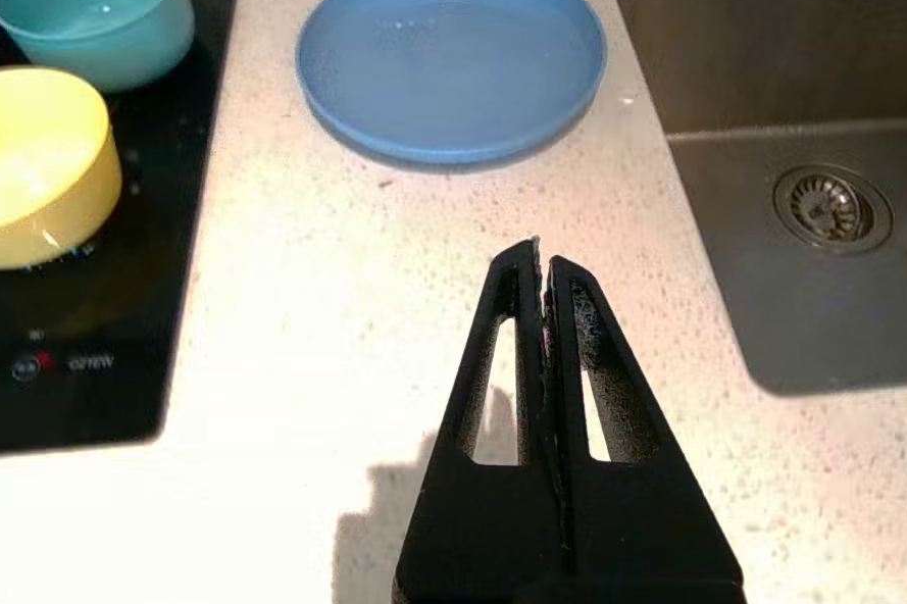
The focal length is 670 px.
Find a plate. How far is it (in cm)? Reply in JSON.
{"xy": [449, 58], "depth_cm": 46.5}
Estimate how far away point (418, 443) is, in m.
0.315
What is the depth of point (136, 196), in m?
0.398
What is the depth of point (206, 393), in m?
0.331
